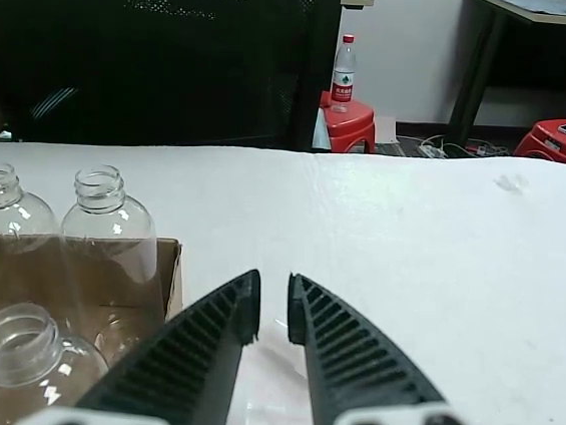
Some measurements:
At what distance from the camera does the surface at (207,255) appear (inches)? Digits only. 13.3
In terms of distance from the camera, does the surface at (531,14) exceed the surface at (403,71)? no
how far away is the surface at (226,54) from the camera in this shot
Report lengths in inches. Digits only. 23.3
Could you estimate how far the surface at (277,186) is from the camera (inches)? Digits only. 16.8
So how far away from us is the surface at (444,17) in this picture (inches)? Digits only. 81.5
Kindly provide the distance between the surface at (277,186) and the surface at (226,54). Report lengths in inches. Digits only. 10.0
